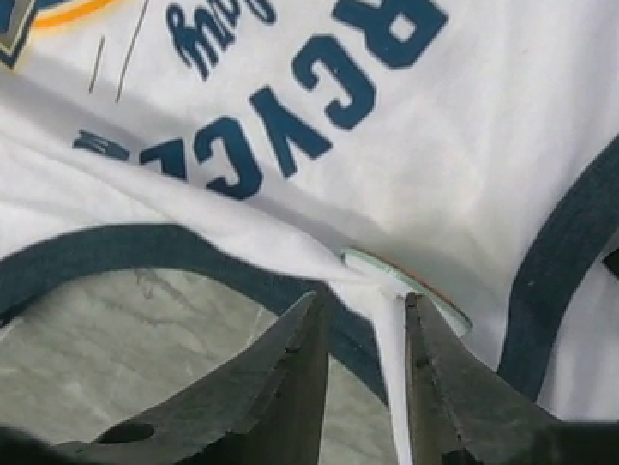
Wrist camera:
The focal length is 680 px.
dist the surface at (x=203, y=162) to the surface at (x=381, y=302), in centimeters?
7.5 centimetres
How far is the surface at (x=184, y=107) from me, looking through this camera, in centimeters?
21.7 centimetres
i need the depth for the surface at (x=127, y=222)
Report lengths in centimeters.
23.5 centimetres
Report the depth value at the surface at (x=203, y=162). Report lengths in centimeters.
22.0 centimetres
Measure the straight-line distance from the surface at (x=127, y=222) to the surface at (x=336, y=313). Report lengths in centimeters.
7.7 centimetres
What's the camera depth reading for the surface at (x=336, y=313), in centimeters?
21.7 centimetres
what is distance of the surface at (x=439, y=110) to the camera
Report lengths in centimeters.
18.6 centimetres
